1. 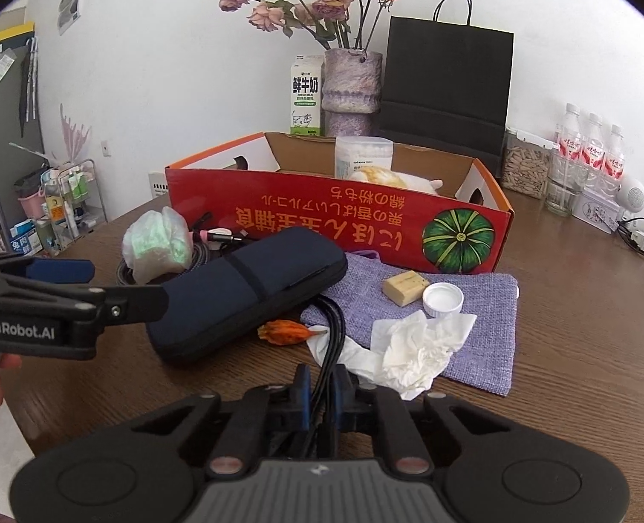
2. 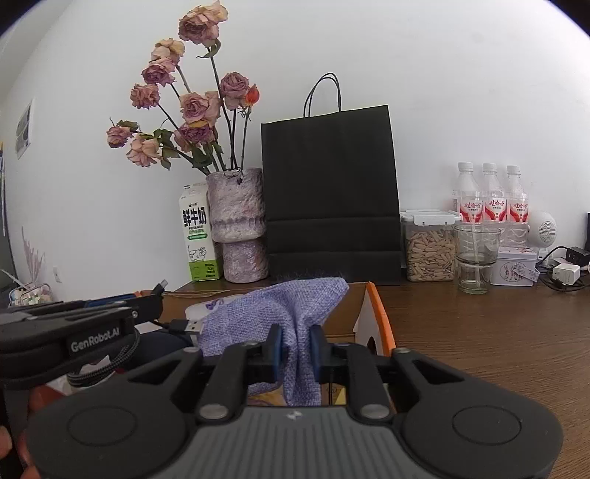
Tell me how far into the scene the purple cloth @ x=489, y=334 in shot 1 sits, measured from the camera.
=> It's about 18.8 centimetres away.
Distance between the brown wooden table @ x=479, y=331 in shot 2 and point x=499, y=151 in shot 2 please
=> approx 43.0 centimetres
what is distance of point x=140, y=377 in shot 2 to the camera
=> Close to 6.8 centimetres.
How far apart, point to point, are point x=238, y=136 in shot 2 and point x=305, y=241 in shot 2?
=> Looks like 28.3 centimetres.
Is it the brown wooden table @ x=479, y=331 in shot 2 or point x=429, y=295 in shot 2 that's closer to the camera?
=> The brown wooden table @ x=479, y=331 in shot 2 sits closer.
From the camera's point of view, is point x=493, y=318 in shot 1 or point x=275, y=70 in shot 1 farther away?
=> Point x=275, y=70 in shot 1 is further away.
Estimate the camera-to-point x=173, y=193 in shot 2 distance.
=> Maybe 71.8 centimetres.
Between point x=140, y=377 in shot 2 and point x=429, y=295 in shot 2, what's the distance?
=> It's about 44.8 centimetres.
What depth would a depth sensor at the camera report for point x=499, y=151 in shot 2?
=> That's 44.4 centimetres.
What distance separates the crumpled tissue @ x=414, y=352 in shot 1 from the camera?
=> Roughly 16.3 centimetres.
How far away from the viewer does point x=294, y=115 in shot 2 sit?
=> Estimated at 56.0 centimetres.
